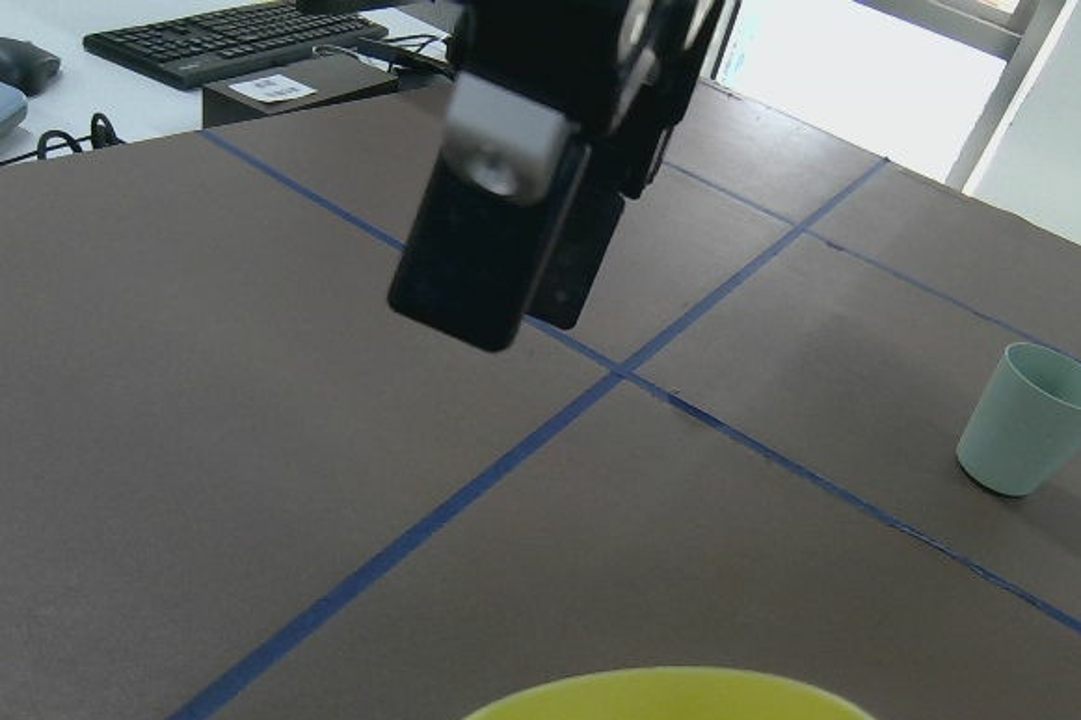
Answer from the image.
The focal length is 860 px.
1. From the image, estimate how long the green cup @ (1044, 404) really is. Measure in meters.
That's around 0.101 m.
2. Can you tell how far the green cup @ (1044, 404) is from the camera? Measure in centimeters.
About 54.2 cm.
